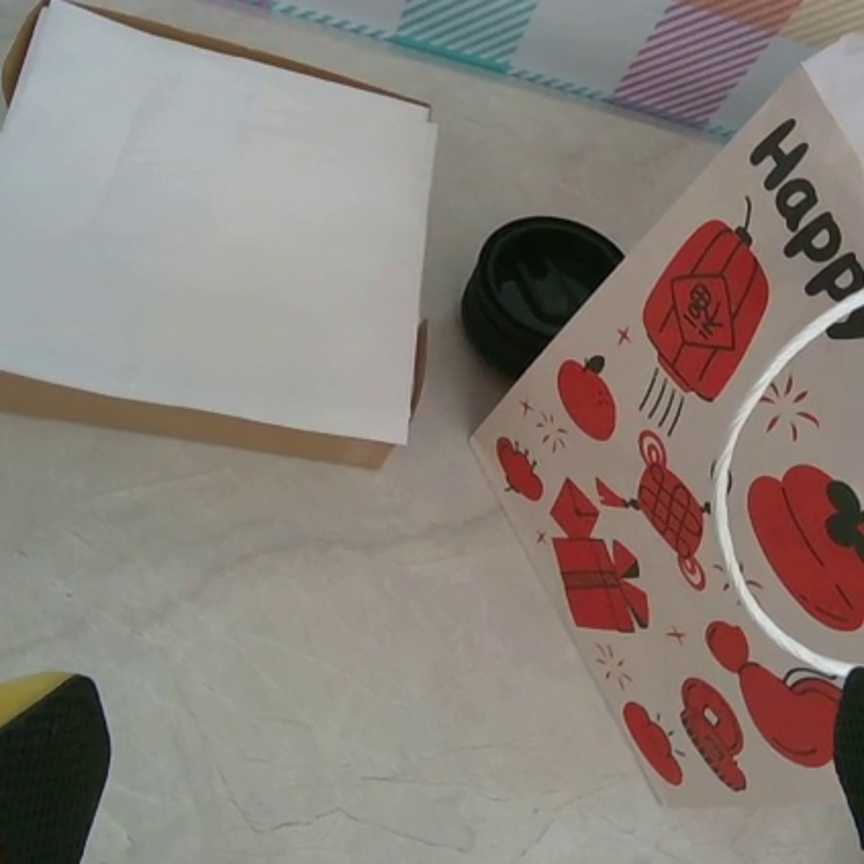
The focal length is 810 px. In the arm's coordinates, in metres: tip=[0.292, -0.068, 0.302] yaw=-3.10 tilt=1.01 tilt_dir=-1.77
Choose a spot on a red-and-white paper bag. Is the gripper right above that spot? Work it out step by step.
Red-and-white paper bag: at (844, 429)
Going straight down, the gripper lands at: (225, 818)
Offset right in the image ~ 0.137 m
Offset up in the image ~ 0.090 m
Image right, in the arm's axes = (cos(yaw), sin(yaw)) = (cos(-3.10), sin(-3.10)) = (-0.999, -0.042)
Image up, in the arm's axes = (-sin(yaw), cos(yaw)) = (0.042, -0.999)
Move = offset right * image right + offset up * image up = 0.137 * (-0.999, -0.042) + 0.090 * (0.042, -0.999) = (-0.133, -0.096) m
Target = tip + move = (0.292, -0.068) + (-0.133, -0.096) = (0.159, -0.164) m
Length of the move = sqrt((-0.133)**2 + (-0.096)**2) = 0.164 m
Lined up (within 0.02 m)? 0.164 >= 0.02, so no
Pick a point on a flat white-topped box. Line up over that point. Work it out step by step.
Flat white-topped box: at (190, 225)
Going straight down, the gripper lands at: (225, 818)
Offset right in the image ~ -0.054 m
Offset up in the image ~ 0.241 m
Image right, in the arm's axes = (cos(yaw), sin(yaw)) = (cos(-3.10), sin(-3.10)) = (-0.999, -0.042)
Image up, in the arm's axes = (-sin(yaw), cos(yaw)) = (0.042, -0.999)
Move = offset right * image right + offset up * image up = -0.054 * (-0.999, -0.042) + 0.241 * (0.042, -0.999) = (0.064, -0.238) m
Target = tip + move = (0.292, -0.068) + (0.064, -0.238) = (0.356, -0.306) m
Length of the move = sqrt(0.064**2 + (-0.238)**2) = 0.246 m
Already lined up (within 0.02 m)? 0.246 >= 0.02, so no
